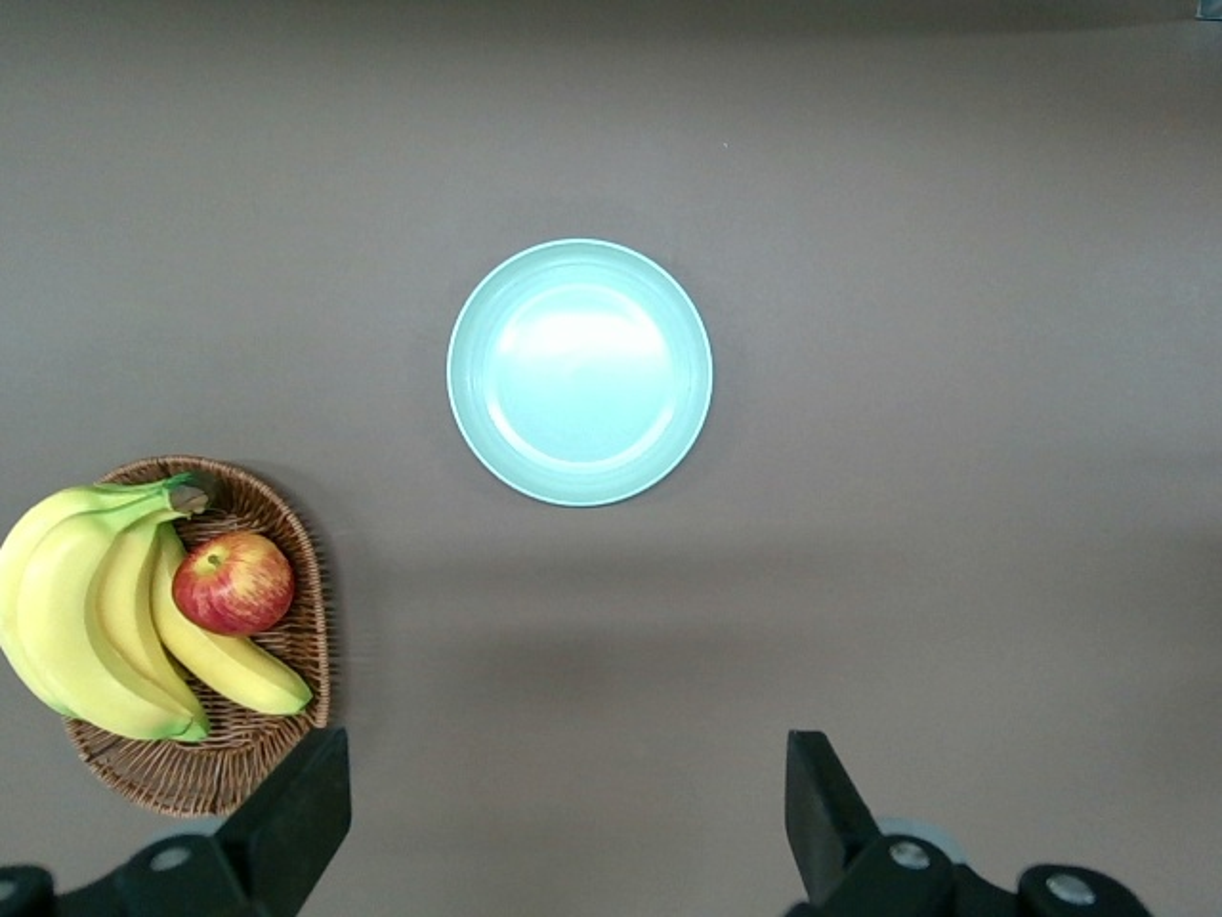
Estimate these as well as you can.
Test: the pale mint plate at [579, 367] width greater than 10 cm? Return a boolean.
true
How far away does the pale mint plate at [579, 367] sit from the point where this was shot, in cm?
57.1 cm
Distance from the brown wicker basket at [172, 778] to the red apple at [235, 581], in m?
0.197 m
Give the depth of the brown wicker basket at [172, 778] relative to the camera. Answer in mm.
580 mm
